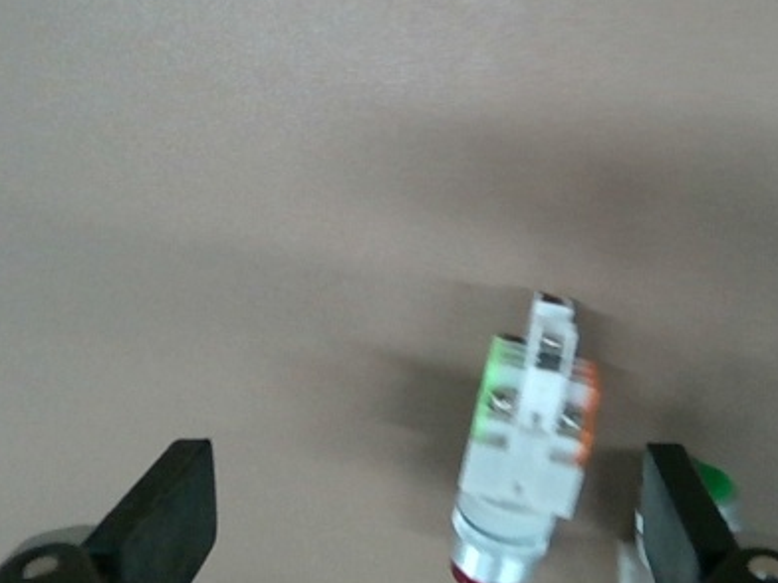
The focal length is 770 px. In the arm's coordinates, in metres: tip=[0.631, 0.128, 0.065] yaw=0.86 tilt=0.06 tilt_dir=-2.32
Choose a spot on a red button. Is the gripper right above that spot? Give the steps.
Red button: at (526, 461)
Going straight down, the gripper lands at: (458, 381)
Error right in the image ≈ 0.021 m
Error up in the image ≈ -0.010 m
Image right, in the arm's axes = (cos(yaw), sin(yaw)) = (cos(0.86), sin(0.86)) = (0.652, 0.758)
Image up, in the arm's axes = (-sin(yaw), cos(yaw)) = (-0.758, 0.652)
Move = error right · image right + error up · image up = 0.021 · (0.652, 0.758) + (-0.010) · (-0.758, 0.652) = (0.021, 0.009) m
Target = tip + move = (0.631, 0.128) + (0.021, 0.009) = (0.652, 0.137) m
Length of the move = √(0.021² + 0.009²) = 0.023 m
Lined up (within 0.02 m)? 0.023 ≥ 0.02, so no
